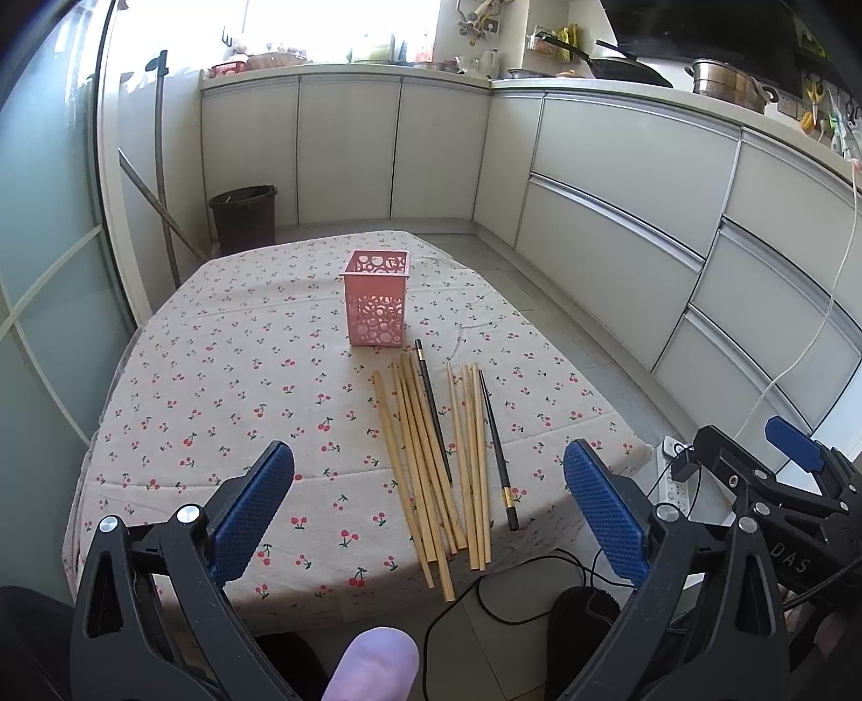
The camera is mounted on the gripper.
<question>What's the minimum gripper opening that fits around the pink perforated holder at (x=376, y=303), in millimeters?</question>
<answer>roughly 70 millimeters</answer>
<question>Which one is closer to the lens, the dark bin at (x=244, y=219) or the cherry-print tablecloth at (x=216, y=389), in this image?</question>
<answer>The cherry-print tablecloth is closest.</answer>
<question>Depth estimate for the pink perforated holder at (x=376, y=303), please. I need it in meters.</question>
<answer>The camera is 0.377 meters from the pink perforated holder at (x=376, y=303).</answer>
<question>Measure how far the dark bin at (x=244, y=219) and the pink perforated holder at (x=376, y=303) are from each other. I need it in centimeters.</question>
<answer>About 86.7 centimeters apart.</answer>
